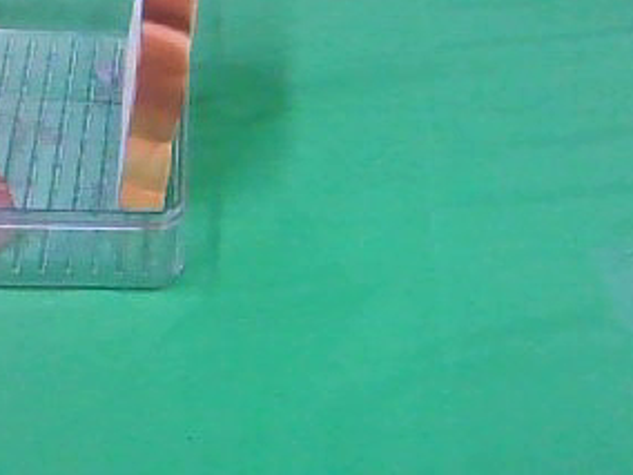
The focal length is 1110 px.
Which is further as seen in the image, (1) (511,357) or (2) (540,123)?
(2) (540,123)

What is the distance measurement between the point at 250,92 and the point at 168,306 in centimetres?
14.2

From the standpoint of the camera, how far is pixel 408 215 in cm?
50.5

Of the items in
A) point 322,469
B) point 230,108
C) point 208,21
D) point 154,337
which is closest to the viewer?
point 322,469

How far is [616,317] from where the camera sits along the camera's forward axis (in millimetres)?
474

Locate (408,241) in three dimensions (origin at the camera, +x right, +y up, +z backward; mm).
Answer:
(40, -2, -495)

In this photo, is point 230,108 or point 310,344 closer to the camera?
point 310,344

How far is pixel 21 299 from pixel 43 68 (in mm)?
150

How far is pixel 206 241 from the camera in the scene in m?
0.484

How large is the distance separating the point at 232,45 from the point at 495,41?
5.37 inches

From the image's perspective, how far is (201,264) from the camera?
475 millimetres

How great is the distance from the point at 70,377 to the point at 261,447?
8.1cm

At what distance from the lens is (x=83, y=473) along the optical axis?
39.9 cm

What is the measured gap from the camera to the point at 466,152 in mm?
537

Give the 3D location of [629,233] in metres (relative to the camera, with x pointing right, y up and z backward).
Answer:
(0.137, 0.001, -0.509)

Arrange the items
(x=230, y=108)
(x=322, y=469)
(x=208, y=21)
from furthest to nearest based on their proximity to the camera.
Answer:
(x=208, y=21) → (x=230, y=108) → (x=322, y=469)

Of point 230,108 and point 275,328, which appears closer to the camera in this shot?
point 275,328

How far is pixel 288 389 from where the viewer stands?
17.09 inches

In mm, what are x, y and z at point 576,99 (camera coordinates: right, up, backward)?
(127, 67, -570)

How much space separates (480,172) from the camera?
0.528m

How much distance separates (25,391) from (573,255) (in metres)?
0.241

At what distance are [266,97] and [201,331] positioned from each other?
149 mm

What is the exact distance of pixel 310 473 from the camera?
409mm
